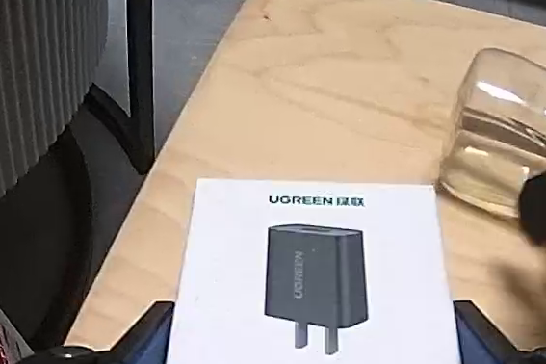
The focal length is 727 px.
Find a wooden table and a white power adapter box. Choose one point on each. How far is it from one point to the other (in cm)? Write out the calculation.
Wooden table: at (345, 66), depth ≈ 30.6 cm
White power adapter box: at (312, 325), depth ≈ 13.5 cm
Difference in the image plane ≈ 7.3 cm
Depth difference = 30.6 - 13.5 = 17.1 cm
Straight-line distance = √(difference in the image plane² + depth difference²) = √(7.3² + 17.1²) = 18.6 cm
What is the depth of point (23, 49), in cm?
39.9
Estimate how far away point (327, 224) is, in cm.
15.6
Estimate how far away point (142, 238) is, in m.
0.215
